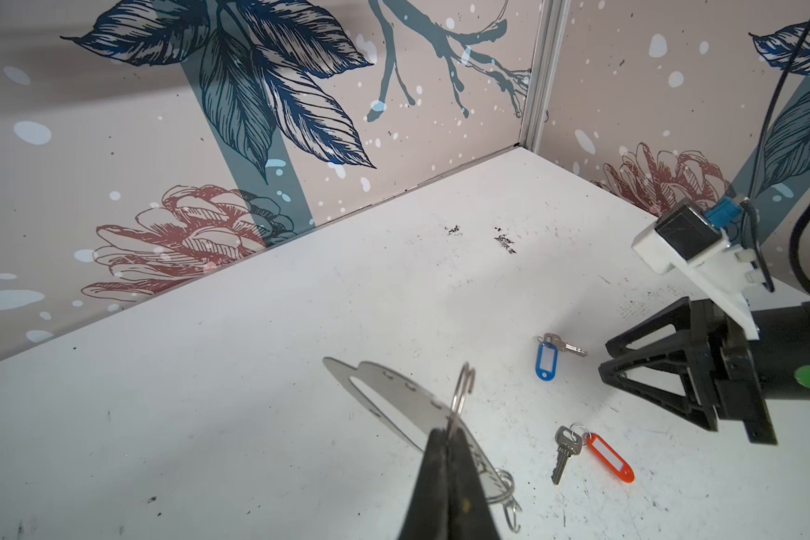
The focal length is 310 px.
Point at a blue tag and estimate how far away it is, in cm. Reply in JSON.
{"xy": [547, 372], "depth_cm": 37.3}
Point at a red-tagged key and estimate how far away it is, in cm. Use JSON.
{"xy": [609, 456], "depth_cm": 31.4}
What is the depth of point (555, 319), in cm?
42.9
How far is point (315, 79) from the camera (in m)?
0.473
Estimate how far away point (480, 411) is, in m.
0.342
